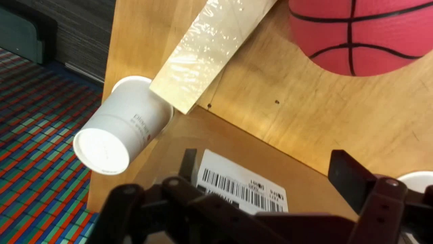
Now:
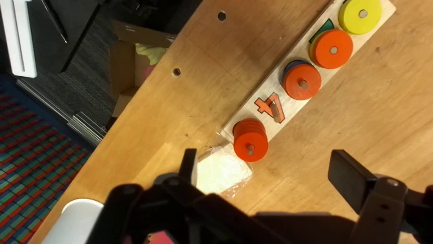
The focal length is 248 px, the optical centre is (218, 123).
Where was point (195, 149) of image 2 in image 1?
moved
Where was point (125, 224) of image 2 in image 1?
on the gripper
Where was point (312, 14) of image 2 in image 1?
out of view
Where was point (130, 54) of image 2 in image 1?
out of view
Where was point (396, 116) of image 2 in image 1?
out of view
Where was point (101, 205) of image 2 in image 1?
[147, 79]
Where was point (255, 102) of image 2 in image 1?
out of view
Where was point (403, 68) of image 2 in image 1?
out of view
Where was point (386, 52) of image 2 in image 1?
out of view
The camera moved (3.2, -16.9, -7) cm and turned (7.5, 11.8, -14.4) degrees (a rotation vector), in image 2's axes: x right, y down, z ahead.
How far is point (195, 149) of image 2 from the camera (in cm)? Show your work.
Match in image 1: it moved, so can't triangulate
Depth ≈ 15.2 cm
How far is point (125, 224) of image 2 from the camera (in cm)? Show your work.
Match in image 1: it moves with the camera, so can't triangulate
Depth ≈ 8.8 cm
